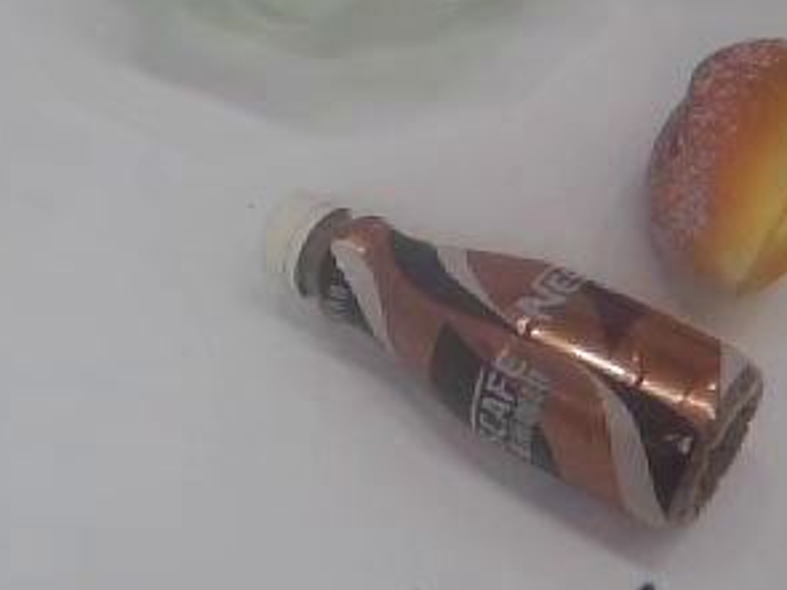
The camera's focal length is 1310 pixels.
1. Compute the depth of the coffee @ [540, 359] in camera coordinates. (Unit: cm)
~38.1 cm
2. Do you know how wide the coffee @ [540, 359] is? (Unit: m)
~0.054 m
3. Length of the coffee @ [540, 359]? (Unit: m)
~0.156 m
